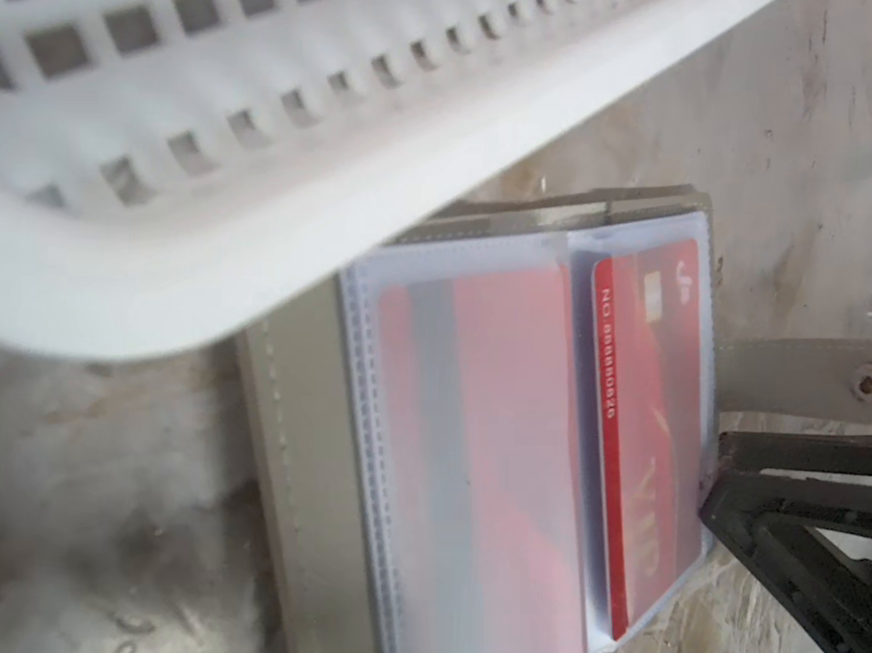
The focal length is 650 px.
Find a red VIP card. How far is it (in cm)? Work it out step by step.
Pixel: (647, 288)
Opposite edges: (646, 250), (658, 599)
Span in the image = √((658 − 646)² + (599 − 250)²) = 349 px
Actual span ≈ 8.2 cm
Depth = focal length × actual span ÷ span in the image = 650 × 8.2 ÷ 349 = 15.3 cm
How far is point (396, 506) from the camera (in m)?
0.11
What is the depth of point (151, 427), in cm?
9.0
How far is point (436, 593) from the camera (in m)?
0.12
